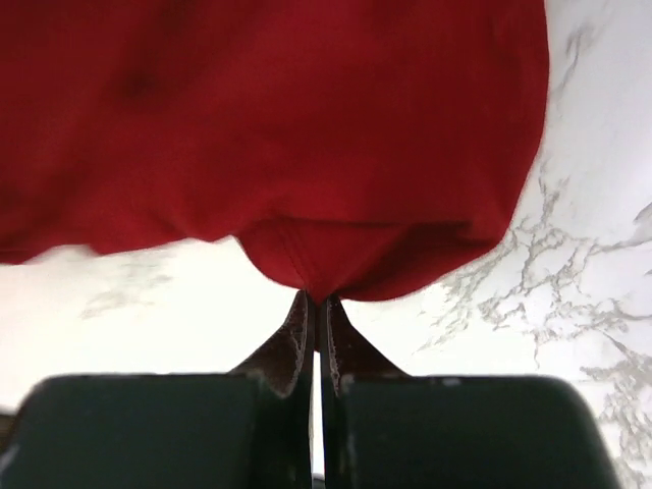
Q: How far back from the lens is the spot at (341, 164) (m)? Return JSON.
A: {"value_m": 0.156}
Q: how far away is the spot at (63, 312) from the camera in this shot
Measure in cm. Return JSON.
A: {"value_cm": 23.2}
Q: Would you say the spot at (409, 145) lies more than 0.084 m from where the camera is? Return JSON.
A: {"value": true}
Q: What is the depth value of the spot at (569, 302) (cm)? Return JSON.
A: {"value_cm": 17.7}
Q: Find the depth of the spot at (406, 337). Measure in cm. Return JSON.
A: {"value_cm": 19.9}
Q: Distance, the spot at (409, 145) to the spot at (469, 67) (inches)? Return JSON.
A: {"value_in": 1.3}
